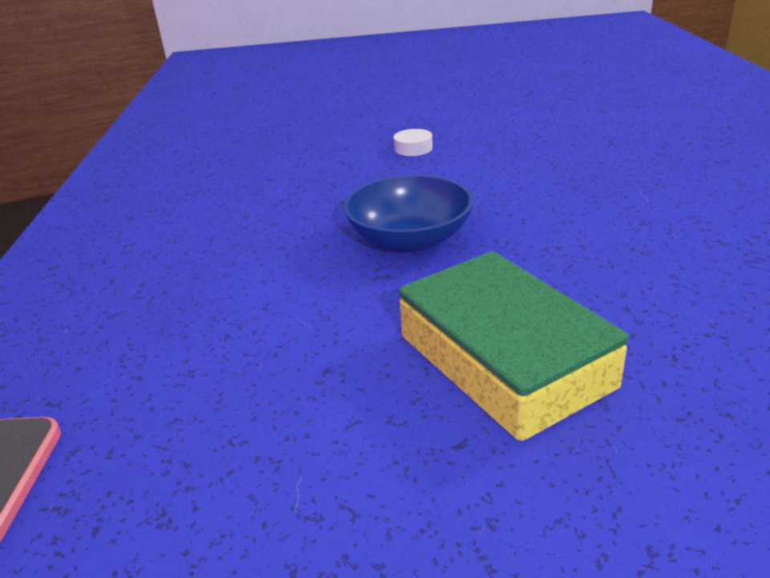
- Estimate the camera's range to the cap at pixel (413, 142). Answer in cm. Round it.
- 60 cm
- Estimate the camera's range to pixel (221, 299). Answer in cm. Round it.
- 43 cm
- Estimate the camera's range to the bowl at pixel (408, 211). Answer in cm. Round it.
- 50 cm
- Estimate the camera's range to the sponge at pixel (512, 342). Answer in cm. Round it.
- 32 cm
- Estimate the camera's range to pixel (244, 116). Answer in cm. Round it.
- 74 cm
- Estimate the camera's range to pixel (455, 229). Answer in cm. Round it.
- 45 cm
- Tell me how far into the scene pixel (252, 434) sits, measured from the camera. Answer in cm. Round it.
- 32 cm
